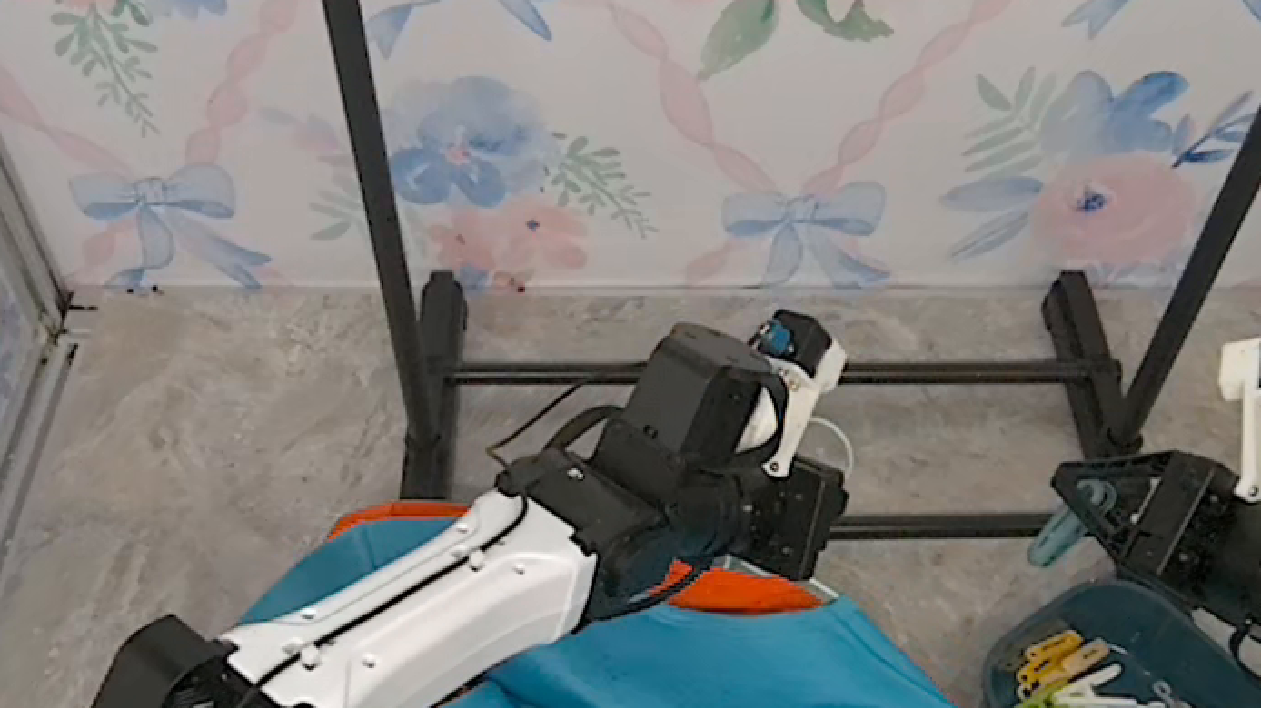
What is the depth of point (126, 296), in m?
1.26
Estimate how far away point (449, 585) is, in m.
0.58
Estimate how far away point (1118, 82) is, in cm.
110.6
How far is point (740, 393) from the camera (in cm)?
69.6
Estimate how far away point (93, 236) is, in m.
1.23
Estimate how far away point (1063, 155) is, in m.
1.17
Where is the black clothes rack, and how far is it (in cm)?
(1100, 423), 110.8 cm
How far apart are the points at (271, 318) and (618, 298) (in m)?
0.32
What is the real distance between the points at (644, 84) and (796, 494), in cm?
46.3
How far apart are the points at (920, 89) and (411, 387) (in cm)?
48.1
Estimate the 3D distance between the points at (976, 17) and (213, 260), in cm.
69.7
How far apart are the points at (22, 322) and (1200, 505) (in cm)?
103.2
